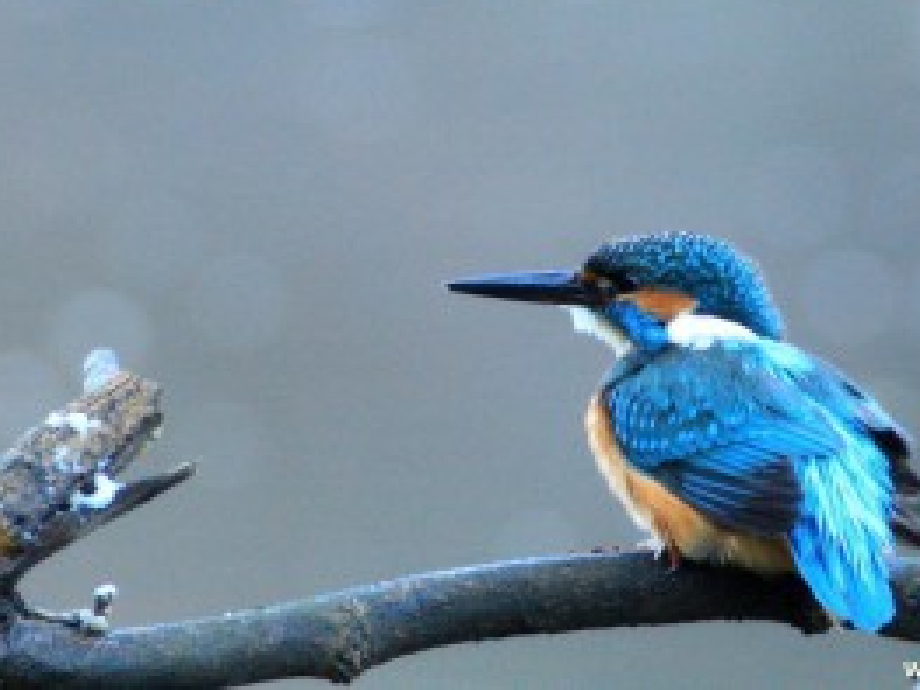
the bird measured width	54 mm
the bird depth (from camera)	712 mm
